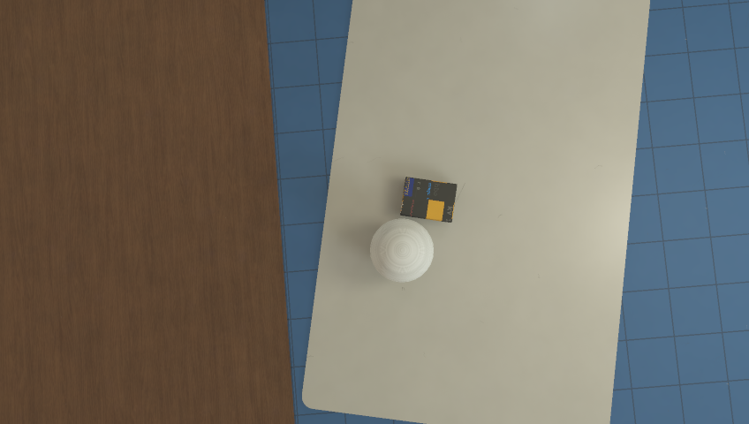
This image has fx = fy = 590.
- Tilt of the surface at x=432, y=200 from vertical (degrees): 90
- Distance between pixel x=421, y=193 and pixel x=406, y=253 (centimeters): 8.2
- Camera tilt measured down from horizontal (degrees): 86
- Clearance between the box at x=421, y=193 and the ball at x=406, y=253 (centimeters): 0.8
